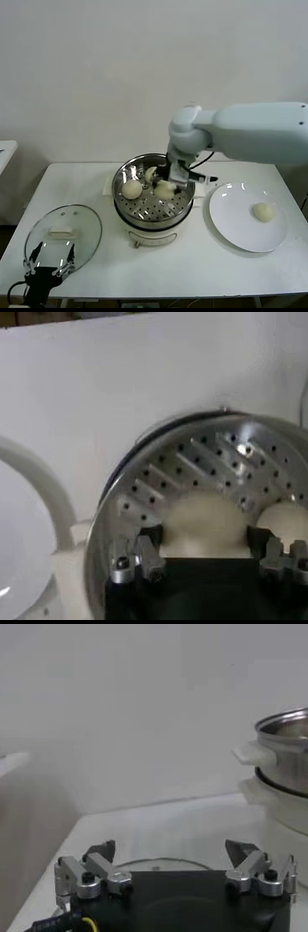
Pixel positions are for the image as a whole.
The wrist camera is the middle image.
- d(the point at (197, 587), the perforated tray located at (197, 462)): 19 cm
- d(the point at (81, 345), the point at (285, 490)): 35 cm
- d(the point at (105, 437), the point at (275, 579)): 35 cm
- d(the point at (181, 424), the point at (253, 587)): 18 cm
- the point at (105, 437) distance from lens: 45 cm
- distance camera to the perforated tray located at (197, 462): 32 cm
